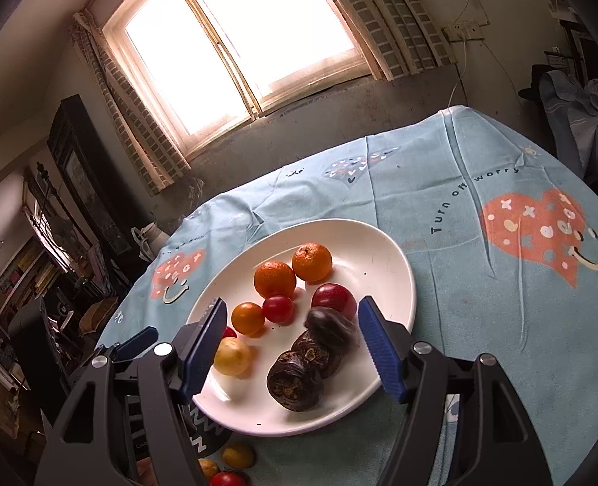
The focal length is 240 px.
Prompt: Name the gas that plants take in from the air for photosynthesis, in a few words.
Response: Carbon dioxide

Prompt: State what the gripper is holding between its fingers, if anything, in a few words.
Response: Nothing, the gripper is open

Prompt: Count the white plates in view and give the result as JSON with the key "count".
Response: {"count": 1}

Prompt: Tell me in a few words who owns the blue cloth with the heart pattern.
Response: Can't tell from the photo

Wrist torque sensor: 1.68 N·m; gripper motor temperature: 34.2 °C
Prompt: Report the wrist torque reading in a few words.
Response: 1.68 N·m

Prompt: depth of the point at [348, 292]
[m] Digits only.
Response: 0.203

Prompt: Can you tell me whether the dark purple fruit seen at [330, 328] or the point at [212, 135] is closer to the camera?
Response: dark purple fruit seen at [330, 328]

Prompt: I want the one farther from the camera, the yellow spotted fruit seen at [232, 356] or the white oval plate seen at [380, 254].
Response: white oval plate

